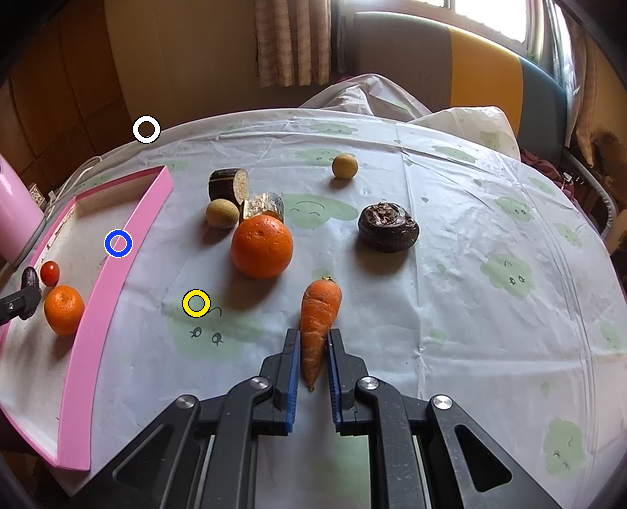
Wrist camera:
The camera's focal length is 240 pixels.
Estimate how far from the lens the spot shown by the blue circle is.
0.144 m
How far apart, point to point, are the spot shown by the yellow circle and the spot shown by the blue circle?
0.088 m
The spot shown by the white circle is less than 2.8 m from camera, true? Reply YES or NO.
YES
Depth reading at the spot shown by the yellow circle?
0.145 m
